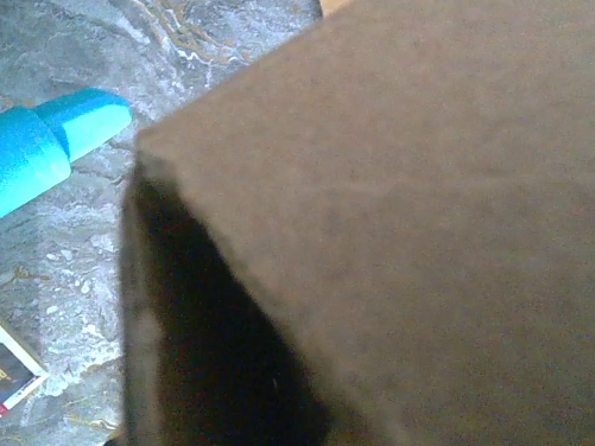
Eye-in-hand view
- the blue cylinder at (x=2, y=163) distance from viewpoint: 6.4 inches
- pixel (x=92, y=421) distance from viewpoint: 8.4 inches
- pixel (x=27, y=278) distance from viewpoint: 7.7 inches
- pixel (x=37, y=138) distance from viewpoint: 6.6 inches
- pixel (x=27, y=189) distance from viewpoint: 6.7 inches
